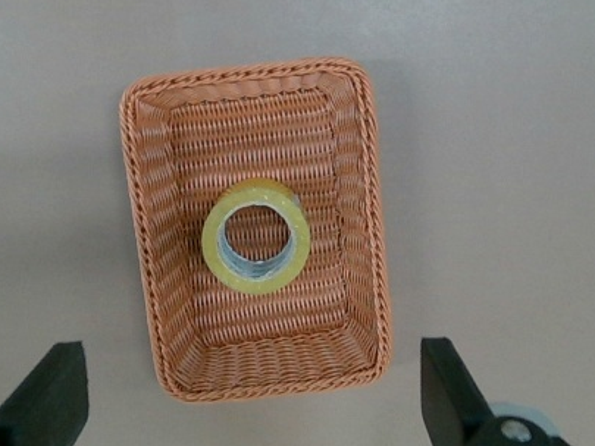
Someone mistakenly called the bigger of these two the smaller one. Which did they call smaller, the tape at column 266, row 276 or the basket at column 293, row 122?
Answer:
the basket
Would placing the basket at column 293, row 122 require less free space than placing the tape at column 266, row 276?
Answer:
no
